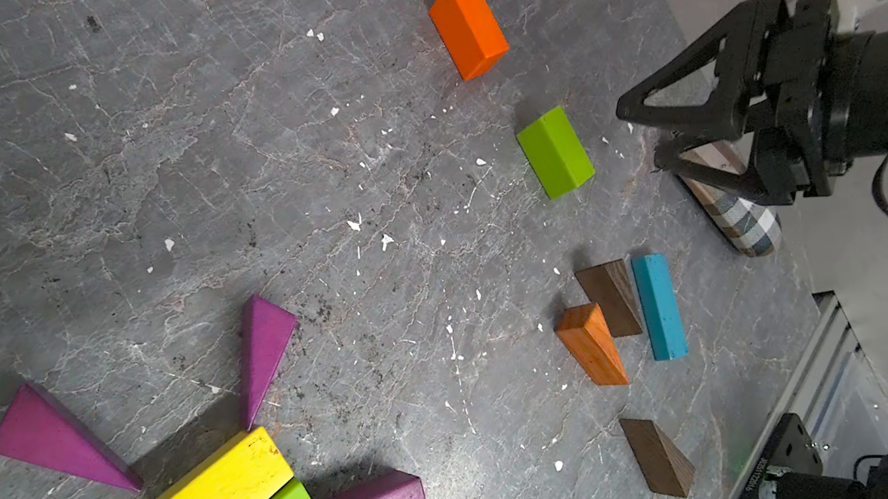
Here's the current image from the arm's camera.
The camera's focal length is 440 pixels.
**Question:** Measure longest side of the green brick located at <551, 143>. Use cm. A rough figure will do.
**Answer:** 6

**Question:** Based on this photo, what's the distance between the green brick located at <551, 143> and the orange brick located at <462, 16>, in cm? A rough figure will do.
**Answer:** 11

